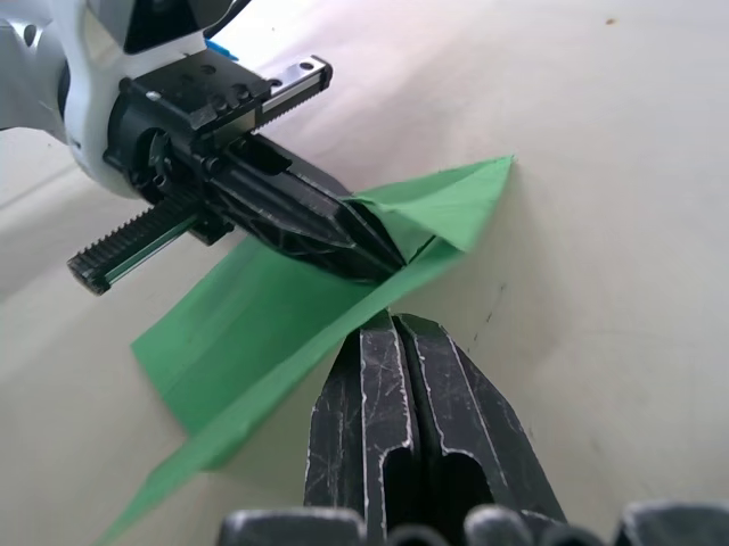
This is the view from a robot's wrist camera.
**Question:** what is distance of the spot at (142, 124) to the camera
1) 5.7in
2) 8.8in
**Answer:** 1) 5.7in

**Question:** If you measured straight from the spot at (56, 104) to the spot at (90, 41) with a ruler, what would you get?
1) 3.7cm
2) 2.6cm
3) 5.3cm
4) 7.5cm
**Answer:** 3) 5.3cm

